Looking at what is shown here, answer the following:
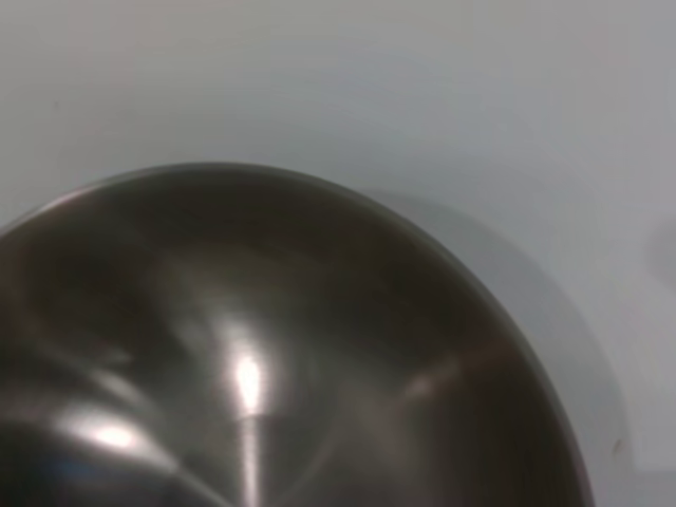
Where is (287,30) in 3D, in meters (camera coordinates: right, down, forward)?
(-0.026, -0.101, 0.288)

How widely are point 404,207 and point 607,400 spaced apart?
0.103 metres

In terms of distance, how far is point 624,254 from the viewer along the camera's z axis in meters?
0.239

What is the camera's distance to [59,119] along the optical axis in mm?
289

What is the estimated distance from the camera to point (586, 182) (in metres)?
0.249

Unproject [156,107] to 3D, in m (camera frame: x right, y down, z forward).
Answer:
(-0.083, -0.066, 0.285)

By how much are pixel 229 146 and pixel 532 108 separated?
128 mm

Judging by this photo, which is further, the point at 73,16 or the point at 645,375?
the point at 73,16

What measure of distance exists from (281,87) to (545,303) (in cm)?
14.3

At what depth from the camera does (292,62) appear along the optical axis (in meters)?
0.283

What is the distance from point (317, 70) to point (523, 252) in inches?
4.68

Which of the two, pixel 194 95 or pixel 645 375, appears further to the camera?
pixel 194 95

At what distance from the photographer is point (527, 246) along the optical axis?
0.245 m

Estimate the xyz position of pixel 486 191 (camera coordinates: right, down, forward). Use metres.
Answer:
(0.056, -0.025, 0.254)

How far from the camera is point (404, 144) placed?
265 mm

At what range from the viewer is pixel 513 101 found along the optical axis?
0.263 meters

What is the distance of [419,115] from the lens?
268mm

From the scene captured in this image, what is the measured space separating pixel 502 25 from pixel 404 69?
0.147ft

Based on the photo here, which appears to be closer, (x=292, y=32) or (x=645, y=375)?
(x=645, y=375)

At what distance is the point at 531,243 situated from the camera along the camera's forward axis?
0.805ft

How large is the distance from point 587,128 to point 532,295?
7.1 cm
